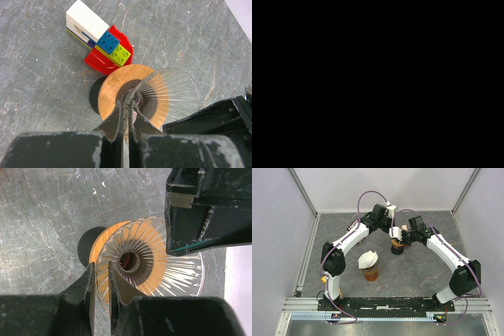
Is the dripper at pixel <147, 255> still farther away than 0.7 in along the line the tool tip is pointing? True or false?
True
What left-right shift would put the TCP in line with the dripper at pixel <147, 255>? No need to be exact.
Right 2 in
